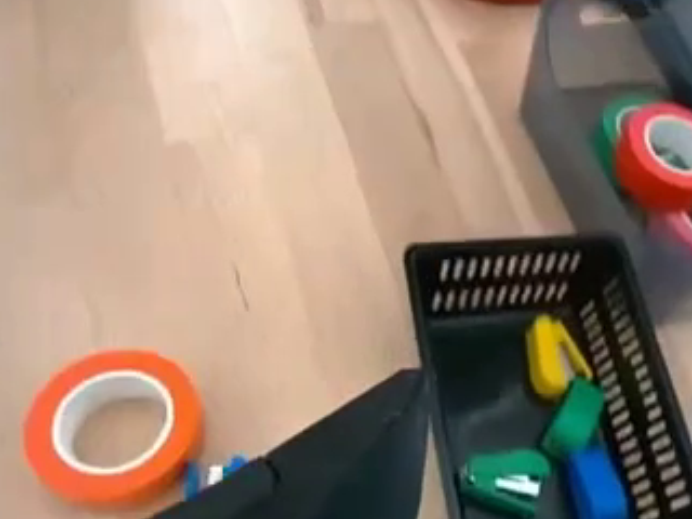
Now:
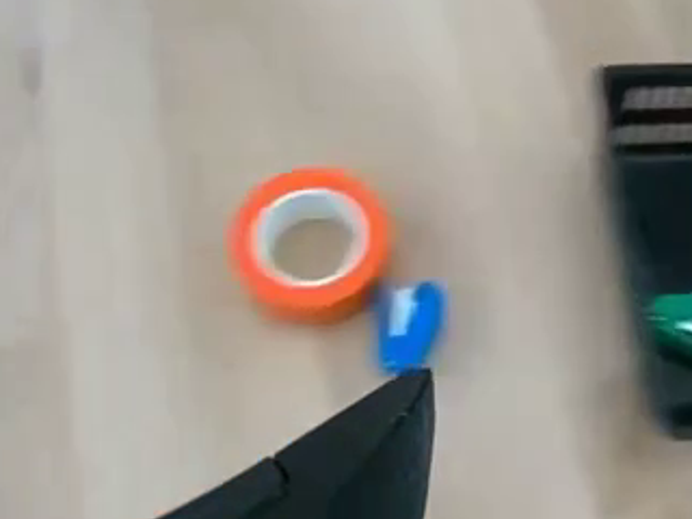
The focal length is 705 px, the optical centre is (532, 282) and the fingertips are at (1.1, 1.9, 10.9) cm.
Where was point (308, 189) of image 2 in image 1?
[111, 371]
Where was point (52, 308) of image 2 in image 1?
out of view
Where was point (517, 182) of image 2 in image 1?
[336, 351]
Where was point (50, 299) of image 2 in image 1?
out of view
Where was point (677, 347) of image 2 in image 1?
[494, 503]
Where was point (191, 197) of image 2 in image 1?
out of view
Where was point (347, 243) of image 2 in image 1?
[154, 423]
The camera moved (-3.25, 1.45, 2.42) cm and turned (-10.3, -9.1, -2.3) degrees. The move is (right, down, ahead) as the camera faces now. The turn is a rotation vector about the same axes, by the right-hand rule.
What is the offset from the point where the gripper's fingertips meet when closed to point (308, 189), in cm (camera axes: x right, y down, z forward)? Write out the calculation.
In image 1: (111, 371)
Lens distortion: small
Without the rotation = (111, 371) rotated by (10.3, 9.1, 2.3) degrees = (252, 228)
Disparity in x = 252 − 308 = -56 px
Pixels from centre = 252 − 532 = -280 px
Depth = (focal length × move right − pixels from centre × move ahead) ÷ disparity = (705 × (-3.25) − (-280) × 2.42) ÷ (-56) = (-2291.25 − (-677.6)) ÷ (-56) = -1613.65 ÷ (-56) = 28.8 cm
Right of the camera = (x − centre x) × depth ÷ focal length = (308 − 532) × 28.8 ÷ 705 = -9.2 cm
Down from the camera = (y − centre y) × depth ÷ focal length = (189 − 282) × 28.8 ÷ 705 = -3.8 cm
From the fingertips = (right, down, depth) − fingertips = (-9.2, -3.8, 28.8) − (1.1, 1.9, 10.9) = (-10.3, -5.7, 17.9) cm
If I closed now, would that point be between the fingertips? no
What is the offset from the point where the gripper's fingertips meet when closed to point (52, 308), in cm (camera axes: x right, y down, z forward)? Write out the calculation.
In image 1: out of view, so can't triangulate
Estimated depth ≈ 27.7 cm
Right of the camera ≈ -19.1 cm
Down from the camera ≈ 1.0 cm
From the fingertips = (right, down, depth) − fingertips = (-19.1, 1.0, 27.7) − (1.1, 1.9, 10.9) = (-20.2, -0.9, 16.8) cm
If I closed now, would that point be between the fingertips? no
